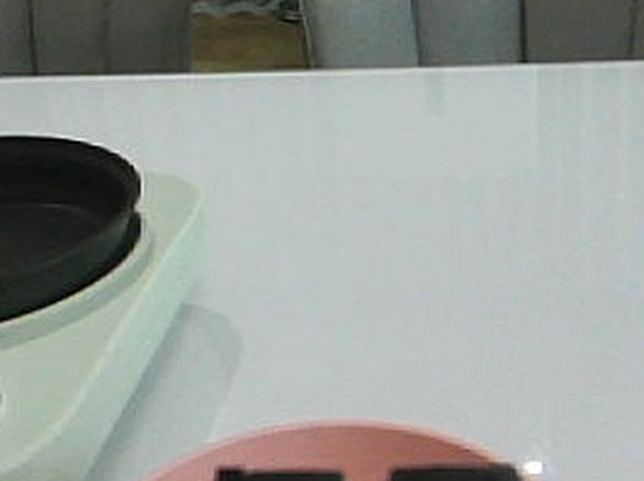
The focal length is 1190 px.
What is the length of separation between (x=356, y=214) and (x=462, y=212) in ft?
0.196

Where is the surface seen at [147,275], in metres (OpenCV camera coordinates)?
(-0.071, 0.014, 0.484)

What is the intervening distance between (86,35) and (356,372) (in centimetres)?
111.0

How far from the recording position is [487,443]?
46.1 cm

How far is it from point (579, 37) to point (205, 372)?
3.086 feet

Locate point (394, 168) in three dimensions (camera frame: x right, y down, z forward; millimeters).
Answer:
(45, -44, 732)

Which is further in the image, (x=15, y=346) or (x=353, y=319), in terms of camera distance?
(x=353, y=319)

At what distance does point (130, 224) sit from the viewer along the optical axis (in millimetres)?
510

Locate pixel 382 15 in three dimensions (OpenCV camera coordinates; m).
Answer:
(0.067, -0.248, 1.320)

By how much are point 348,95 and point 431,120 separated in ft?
0.261

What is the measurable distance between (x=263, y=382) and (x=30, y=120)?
41.2 centimetres

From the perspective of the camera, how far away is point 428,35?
4.440 feet

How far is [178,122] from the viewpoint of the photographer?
83.2cm

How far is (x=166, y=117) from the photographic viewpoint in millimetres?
844

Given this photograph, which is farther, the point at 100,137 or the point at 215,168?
the point at 100,137

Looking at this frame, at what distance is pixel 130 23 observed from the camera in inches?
57.49

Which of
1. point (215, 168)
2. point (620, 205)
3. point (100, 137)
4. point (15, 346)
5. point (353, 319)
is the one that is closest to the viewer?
point (15, 346)

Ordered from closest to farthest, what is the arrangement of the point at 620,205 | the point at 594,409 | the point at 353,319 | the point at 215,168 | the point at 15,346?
the point at 15,346
the point at 594,409
the point at 353,319
the point at 620,205
the point at 215,168

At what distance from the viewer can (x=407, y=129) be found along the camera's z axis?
795 mm

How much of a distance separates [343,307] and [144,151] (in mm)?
261

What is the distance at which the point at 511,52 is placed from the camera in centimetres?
137.9

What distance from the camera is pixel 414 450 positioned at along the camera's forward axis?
0.359 m

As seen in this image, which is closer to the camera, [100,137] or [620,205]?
[620,205]
